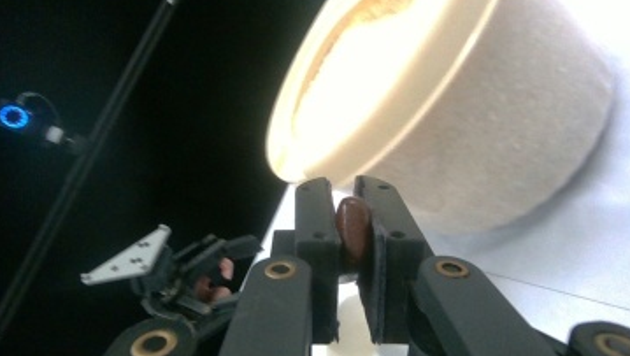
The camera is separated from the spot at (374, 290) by 3.2 inches.
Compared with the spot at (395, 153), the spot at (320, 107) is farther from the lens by 2.6 inches.
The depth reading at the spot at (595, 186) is 8.7 inches.
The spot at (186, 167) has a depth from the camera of 47.8 inches.
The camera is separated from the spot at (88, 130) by 42.9 inches.
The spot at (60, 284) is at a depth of 41.8 inches.
